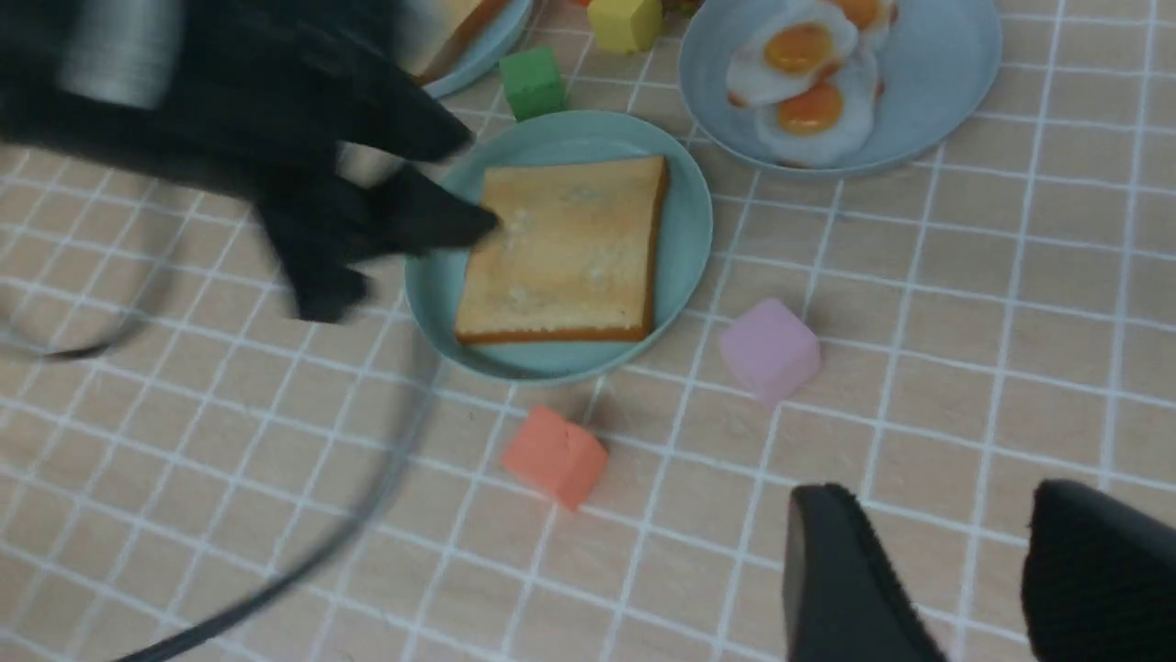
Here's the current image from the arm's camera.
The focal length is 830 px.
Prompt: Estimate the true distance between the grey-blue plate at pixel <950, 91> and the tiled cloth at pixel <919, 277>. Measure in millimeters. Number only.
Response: 124

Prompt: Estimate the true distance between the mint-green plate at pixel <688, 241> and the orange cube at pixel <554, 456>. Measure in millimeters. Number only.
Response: 151

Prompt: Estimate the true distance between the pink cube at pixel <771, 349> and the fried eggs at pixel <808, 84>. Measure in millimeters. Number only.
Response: 184

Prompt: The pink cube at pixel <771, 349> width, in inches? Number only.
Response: 1.7

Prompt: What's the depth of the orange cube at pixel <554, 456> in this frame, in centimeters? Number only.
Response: 40.2

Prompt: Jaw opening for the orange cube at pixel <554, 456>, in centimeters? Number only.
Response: 4.8

